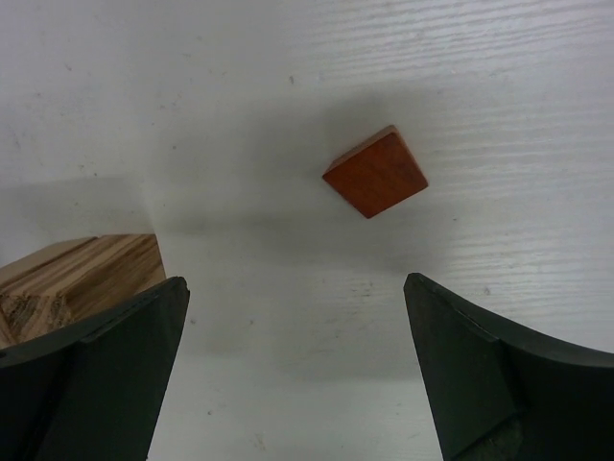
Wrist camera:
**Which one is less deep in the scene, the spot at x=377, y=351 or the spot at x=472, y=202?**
the spot at x=472, y=202

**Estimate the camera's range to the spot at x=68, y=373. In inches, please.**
3.0 in

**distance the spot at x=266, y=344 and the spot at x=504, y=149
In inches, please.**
5.6 in

